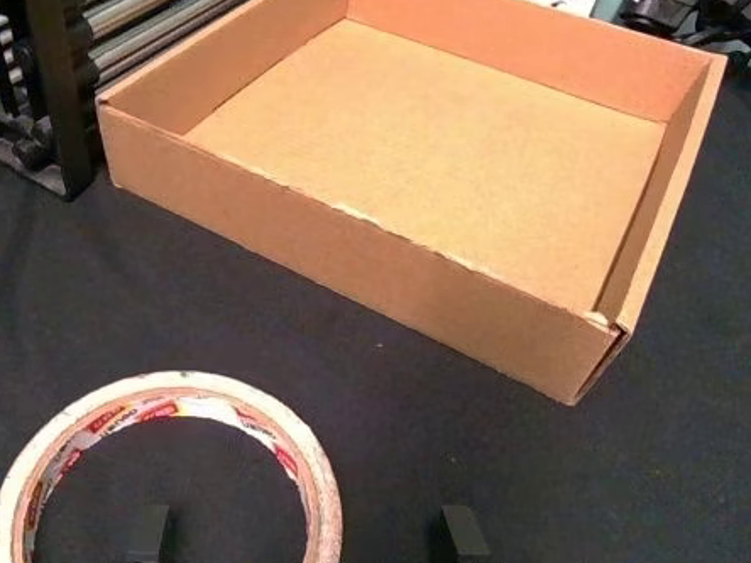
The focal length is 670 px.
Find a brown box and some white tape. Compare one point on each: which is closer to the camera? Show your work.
Brown box: pixel (438, 147), depth ≈ 30.8 cm
White tape: pixel (168, 509), depth ≈ 17.7 cm
Depths: 17.7 < 30.8
Answer: white tape
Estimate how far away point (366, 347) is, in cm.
23.2
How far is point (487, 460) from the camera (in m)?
0.205
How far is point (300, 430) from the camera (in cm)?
20.2
